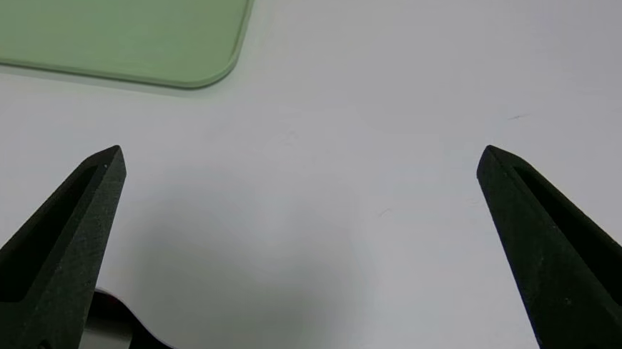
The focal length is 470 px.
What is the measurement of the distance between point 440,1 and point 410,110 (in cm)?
10.3

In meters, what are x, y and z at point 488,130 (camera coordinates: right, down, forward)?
(0.115, -0.028, 0.318)

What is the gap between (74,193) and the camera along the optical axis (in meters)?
0.094

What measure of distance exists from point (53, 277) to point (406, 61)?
11.95 inches

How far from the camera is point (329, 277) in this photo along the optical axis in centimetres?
27.0

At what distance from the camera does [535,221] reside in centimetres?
9.7

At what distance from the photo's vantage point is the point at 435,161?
1.004 ft

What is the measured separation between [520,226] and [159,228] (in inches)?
8.74

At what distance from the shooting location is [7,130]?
0.299 m

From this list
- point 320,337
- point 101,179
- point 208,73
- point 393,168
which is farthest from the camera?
point 208,73

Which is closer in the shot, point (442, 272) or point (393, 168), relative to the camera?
point (442, 272)

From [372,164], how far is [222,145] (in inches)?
3.84

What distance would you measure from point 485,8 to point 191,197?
0.259m

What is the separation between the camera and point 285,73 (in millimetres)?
329

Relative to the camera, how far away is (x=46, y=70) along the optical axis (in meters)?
0.321

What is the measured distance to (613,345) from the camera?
0.074 metres

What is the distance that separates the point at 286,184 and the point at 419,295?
10.2cm

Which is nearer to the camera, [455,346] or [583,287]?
[583,287]

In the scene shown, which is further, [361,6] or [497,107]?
[361,6]

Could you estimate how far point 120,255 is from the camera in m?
0.267

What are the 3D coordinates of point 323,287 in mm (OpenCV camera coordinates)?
(6, 65, 268)

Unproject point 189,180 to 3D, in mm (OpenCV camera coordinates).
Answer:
(-78, 4, 291)

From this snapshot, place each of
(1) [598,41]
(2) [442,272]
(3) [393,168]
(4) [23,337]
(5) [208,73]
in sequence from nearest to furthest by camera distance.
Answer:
(4) [23,337]
(2) [442,272]
(3) [393,168]
(5) [208,73]
(1) [598,41]
